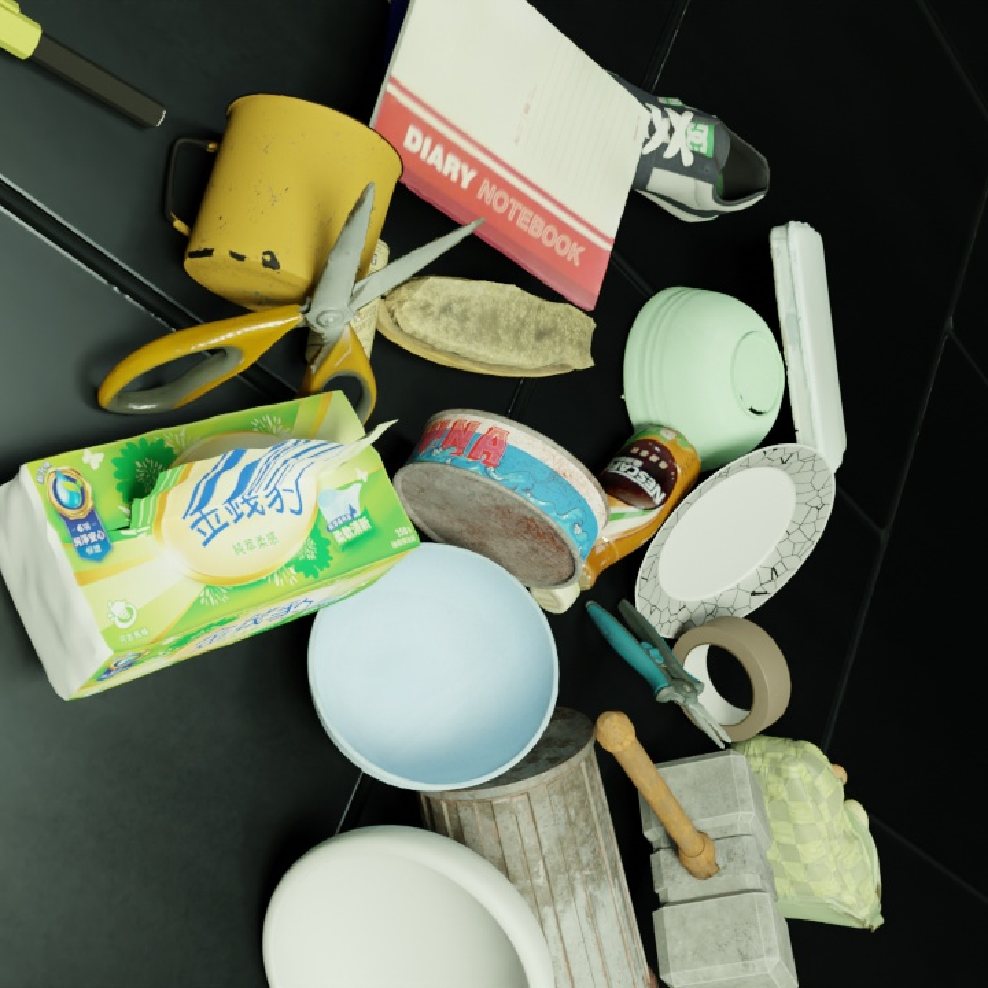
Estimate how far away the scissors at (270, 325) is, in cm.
67.4
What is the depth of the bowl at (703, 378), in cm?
98.3
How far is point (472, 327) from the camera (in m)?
0.814
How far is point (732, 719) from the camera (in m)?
0.969
